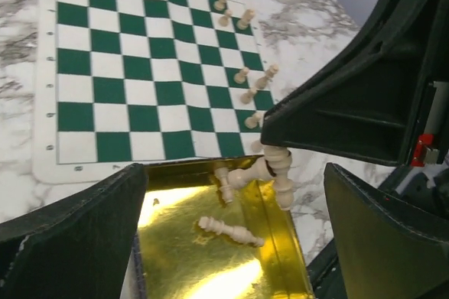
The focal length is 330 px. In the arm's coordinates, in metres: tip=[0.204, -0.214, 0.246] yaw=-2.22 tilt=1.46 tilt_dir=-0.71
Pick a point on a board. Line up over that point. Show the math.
Board: at (142, 60)
Spot straight below the gripper: (132, 262)
Gap right in the picture ≈ -0.032 m, after correcting for the viewing angle (in raw pixels, the point is right of the landing spot)
Gap up in the picture ≈ 0.249 m
Picture right, in the arm's axes = (cos(yaw), sin(yaw)) = (cos(-2.22), sin(-2.22)) = (-0.605, -0.797)
Picture up, in the arm's axes = (-sin(yaw), cos(yaw)) = (0.797, -0.605)
Move = gap right × picture right + gap up × picture up = -0.032 × (-0.605, -0.797) + 0.249 × (0.797, -0.605) = (0.218, -0.125) m
Goal = tip + move = (0.204, -0.214) + (0.218, -0.125) = (0.422, -0.339) m
Distance to move = √(0.218² + (-0.125)²) = 0.251 m
Already lined up (within 0.02 m)? 0.251 ≥ 0.02, so no
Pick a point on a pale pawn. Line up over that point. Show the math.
Pale pawn: at (214, 225)
Spot straight below the gripper: (132, 262)
Gap right in the picture ≈ 0.079 m
Gap up in the picture ≈ 0.042 m
Picture right, in the arm's axes = (cos(yaw), sin(yaw)) = (cos(-2.22), sin(-2.22)) = (-0.605, -0.797)
Picture up, in the arm's axes = (-sin(yaw), cos(yaw)) = (0.797, -0.605)
Move = gap right × picture right + gap up × picture up = 0.079 × (-0.605, -0.797) + 0.042 × (0.797, -0.605) = (-0.014, -0.088) m
Goal = tip + move = (0.204, -0.214) + (-0.014, -0.088) = (0.190, -0.302) m
Distance to move = √((-0.014)² + (-0.088)²) = 0.089 m
Already lined up (within 0.02 m)? 0.089 ≥ 0.02, so no
